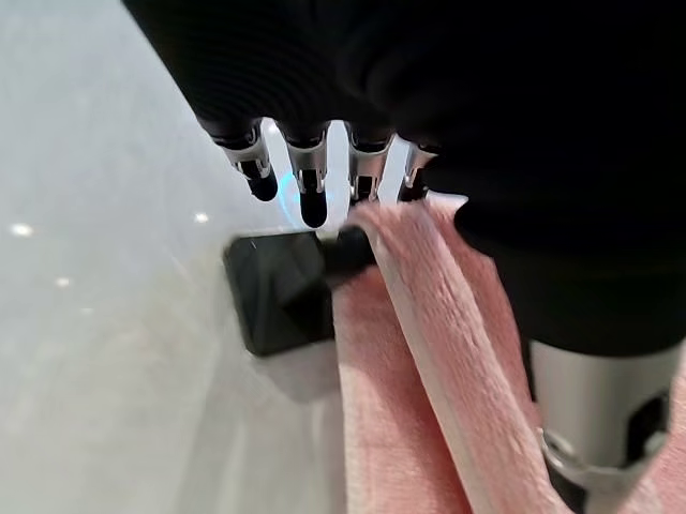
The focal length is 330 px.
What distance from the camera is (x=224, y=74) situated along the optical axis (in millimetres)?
79

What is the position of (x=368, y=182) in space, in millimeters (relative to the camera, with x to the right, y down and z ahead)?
(9, -47, 166)

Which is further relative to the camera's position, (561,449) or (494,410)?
(494,410)

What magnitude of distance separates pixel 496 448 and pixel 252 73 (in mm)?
127

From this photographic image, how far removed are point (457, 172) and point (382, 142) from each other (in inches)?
3.05

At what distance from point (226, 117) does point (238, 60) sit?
0.074 ft

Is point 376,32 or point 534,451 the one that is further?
point 534,451

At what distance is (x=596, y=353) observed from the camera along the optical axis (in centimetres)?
5.8

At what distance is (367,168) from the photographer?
156mm

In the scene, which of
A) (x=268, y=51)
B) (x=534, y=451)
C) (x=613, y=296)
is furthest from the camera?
(x=534, y=451)

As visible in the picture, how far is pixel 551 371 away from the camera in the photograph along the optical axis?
2.53 inches

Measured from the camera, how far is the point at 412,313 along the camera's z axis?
12.2cm

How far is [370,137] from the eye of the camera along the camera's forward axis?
12.2 cm

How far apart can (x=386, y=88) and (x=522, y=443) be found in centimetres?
10.9

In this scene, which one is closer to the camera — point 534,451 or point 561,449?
point 561,449

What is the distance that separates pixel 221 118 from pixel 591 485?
139 millimetres

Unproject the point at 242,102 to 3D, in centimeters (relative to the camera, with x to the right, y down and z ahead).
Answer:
(-2.8, -4.6, 8.8)

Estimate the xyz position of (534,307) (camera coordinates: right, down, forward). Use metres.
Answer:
(0.034, 0.006, 0.062)

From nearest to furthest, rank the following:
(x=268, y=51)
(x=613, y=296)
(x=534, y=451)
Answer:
(x=613, y=296) < (x=268, y=51) < (x=534, y=451)

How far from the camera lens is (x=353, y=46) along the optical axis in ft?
0.200

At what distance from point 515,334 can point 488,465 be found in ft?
0.145

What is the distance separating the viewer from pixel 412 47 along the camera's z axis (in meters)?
0.053

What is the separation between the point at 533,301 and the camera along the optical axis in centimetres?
6.2
